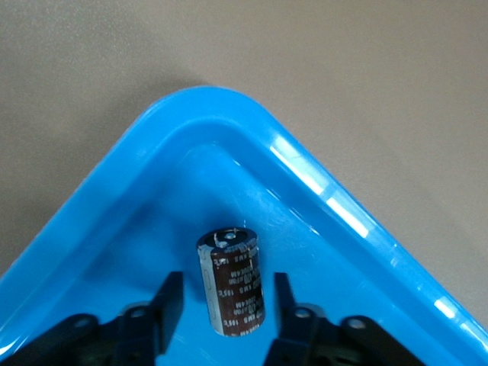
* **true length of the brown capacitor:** 52 millimeters
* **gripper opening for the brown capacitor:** 28 millimeters
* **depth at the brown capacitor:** 136 millimeters
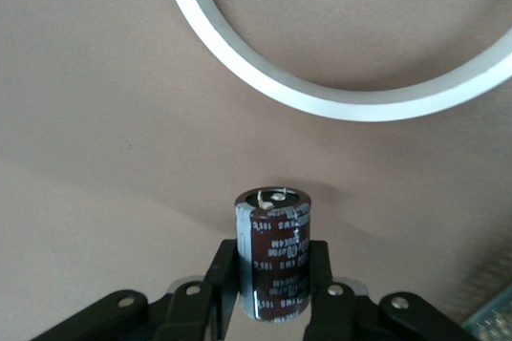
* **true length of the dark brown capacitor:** 53 millimeters
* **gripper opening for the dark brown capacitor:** 28 millimeters
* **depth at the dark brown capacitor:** 140 millimeters
